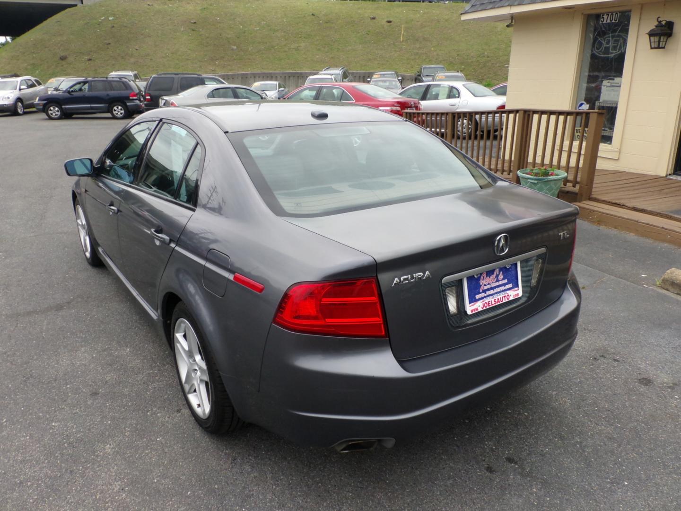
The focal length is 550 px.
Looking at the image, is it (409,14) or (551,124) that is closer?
(551,124)

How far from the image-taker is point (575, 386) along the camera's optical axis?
323cm

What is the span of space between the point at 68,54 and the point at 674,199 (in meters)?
47.0

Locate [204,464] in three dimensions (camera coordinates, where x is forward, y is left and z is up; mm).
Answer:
(2619, 649, -996)

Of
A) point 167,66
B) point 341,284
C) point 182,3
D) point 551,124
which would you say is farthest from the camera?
point 182,3

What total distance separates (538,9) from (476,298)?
8211 mm

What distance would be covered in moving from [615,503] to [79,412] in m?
2.70

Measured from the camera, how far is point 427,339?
7.28 feet

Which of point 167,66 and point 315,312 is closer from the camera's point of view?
point 315,312

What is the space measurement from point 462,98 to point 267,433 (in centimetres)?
1269

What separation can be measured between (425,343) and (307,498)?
881 millimetres

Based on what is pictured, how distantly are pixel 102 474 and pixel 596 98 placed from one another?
904 cm

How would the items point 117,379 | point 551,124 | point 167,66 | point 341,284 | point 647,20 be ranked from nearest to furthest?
point 341,284 → point 117,379 → point 647,20 → point 551,124 → point 167,66

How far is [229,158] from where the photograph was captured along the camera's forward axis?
8.94ft

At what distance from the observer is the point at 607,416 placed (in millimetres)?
2955

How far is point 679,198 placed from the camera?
6832 mm

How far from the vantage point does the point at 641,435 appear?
9.19 feet

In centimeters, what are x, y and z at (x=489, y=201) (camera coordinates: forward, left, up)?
(272, -74, 27)

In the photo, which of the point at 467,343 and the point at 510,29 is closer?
the point at 467,343

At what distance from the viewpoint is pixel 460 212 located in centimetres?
251

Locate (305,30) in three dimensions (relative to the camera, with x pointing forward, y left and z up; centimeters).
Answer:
(5103, 323, 2095)

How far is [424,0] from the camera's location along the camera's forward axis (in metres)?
67.9

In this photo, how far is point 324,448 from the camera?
2270 millimetres
